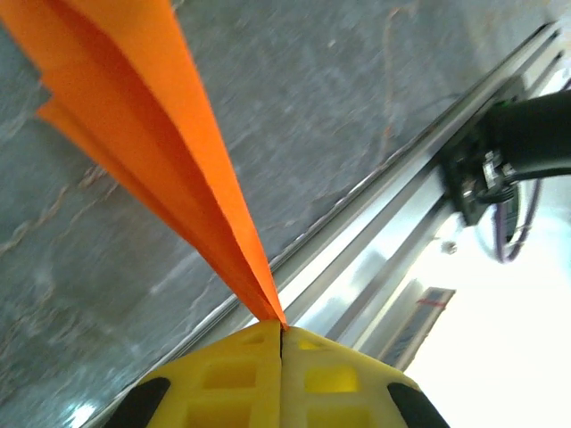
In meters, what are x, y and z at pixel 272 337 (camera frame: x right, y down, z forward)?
(-0.002, 0.029, 0.083)

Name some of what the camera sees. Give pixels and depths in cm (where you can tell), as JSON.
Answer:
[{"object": "rail", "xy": [393, 223], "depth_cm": 22.2}, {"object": "paper", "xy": [169, 152]}]

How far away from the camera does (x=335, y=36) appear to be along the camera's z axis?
190 mm

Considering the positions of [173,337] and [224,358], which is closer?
[224,358]

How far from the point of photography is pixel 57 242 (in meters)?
0.106

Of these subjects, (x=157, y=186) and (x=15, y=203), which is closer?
(x=15, y=203)

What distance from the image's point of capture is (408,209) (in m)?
0.233

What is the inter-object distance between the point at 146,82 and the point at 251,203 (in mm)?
62

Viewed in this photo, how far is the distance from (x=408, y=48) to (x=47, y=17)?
0.213m

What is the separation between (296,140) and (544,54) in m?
0.464

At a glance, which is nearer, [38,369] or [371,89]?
[38,369]

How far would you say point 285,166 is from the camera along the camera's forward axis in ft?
0.542

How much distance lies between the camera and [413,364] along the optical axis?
0.190m

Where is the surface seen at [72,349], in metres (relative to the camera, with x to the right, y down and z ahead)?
(-0.065, 0.042, 0.108)

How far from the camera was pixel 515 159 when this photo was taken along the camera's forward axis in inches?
11.20

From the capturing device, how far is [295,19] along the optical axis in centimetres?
17.2

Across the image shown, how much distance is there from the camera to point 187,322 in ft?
0.436

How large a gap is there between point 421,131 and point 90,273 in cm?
22.4
